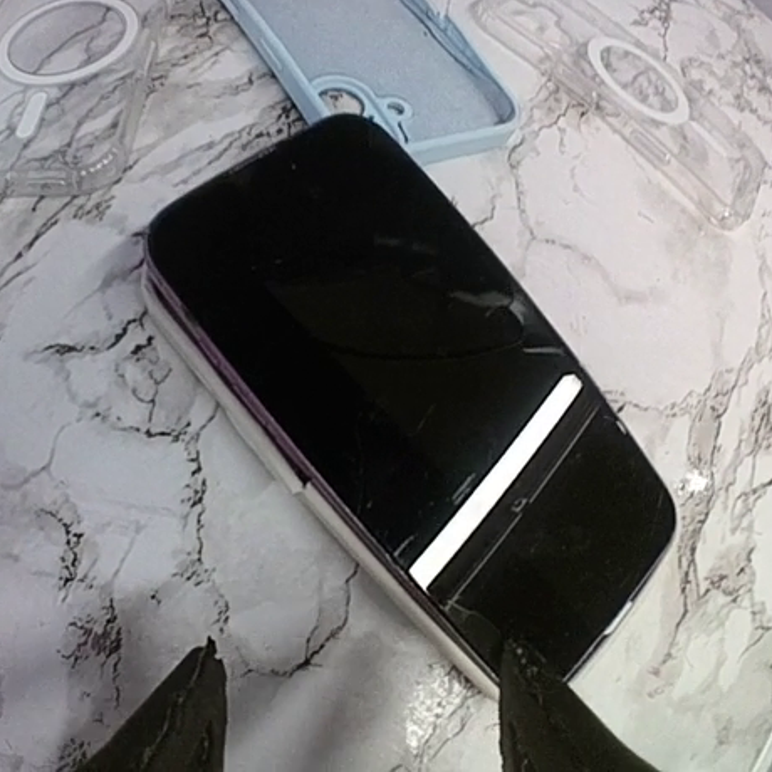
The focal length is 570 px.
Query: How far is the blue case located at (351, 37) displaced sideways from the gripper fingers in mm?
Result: 3 millimeters left.
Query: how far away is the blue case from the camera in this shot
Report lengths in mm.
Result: Roughly 186 millimeters.
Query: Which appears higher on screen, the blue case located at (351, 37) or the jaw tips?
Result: The blue case located at (351, 37).
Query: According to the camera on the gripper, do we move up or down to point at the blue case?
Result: Up.
